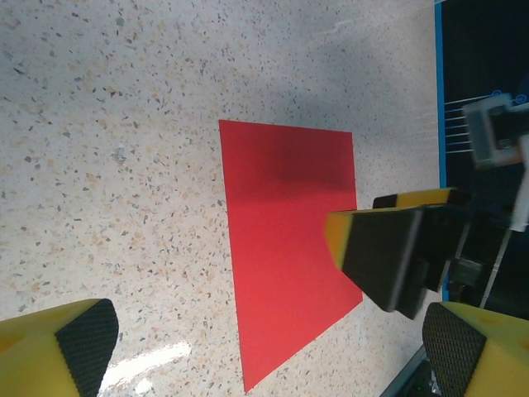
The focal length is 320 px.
(1) The sheet at [281, 241] closer than 9 cm to the fingertips?
1: Yes
2: No
Solution: 2
